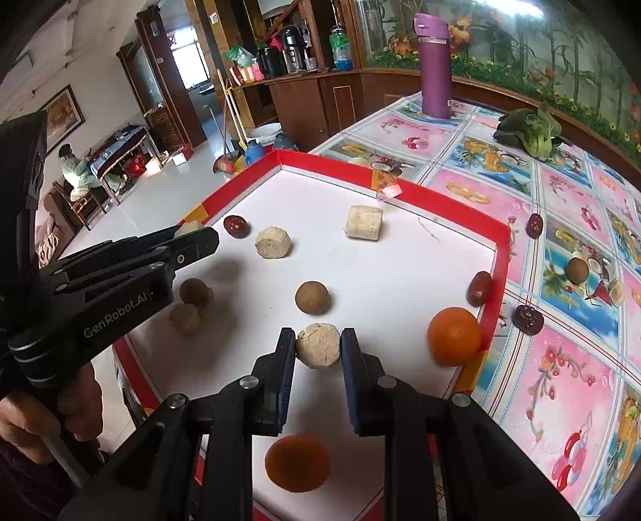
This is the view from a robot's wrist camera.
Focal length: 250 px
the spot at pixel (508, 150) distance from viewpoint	10.7 inches
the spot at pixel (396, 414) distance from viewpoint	2.4 inches
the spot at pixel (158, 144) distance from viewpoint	122.4 inches
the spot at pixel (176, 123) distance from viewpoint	103.4 inches
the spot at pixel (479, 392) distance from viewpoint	4.5 inches
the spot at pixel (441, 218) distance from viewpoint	7.6 inches
